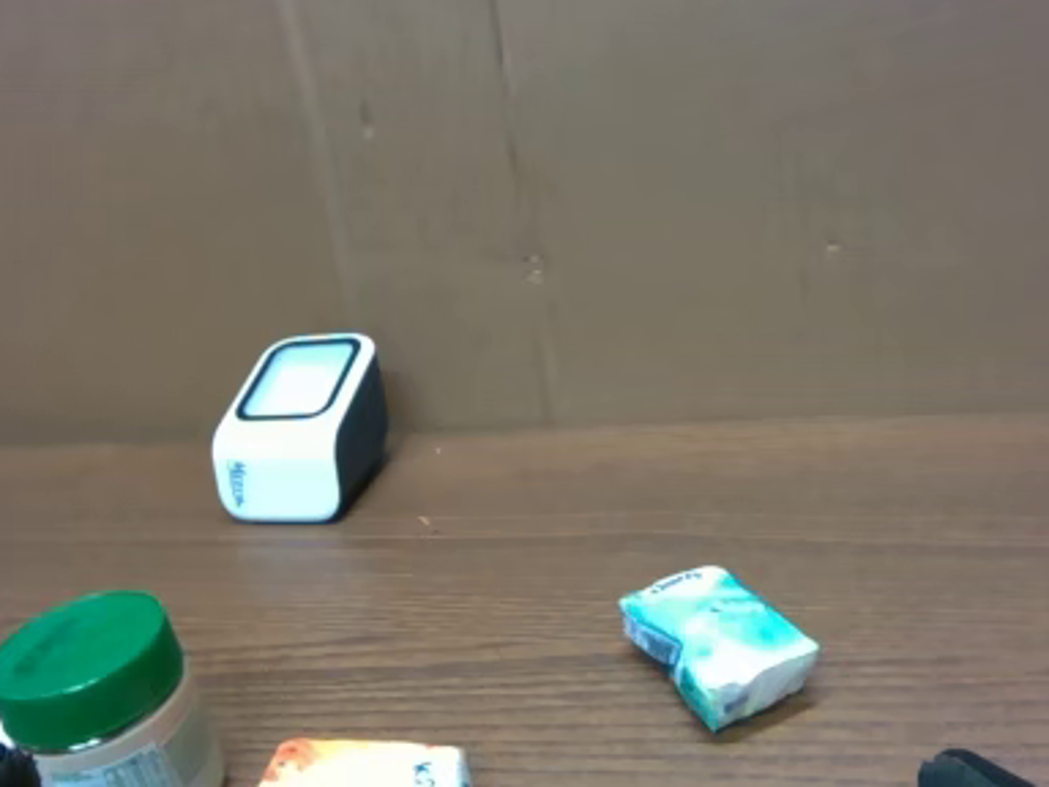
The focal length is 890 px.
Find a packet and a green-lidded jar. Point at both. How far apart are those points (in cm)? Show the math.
Packet: pixel (733, 651), depth: about 34.6 cm
Green-lidded jar: pixel (96, 698), depth: about 30.6 cm
Gap across the image: about 23.1 cm
Depth gap = 34.6 - 30.6 = 4.0 cm
Distance = sqrt(gap across the image^2 + depth gap^2) = sqrt(23.1^2 + 4.0^2) = 23.4 cm
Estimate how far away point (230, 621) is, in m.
0.48
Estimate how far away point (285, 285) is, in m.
0.68
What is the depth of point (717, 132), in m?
0.54
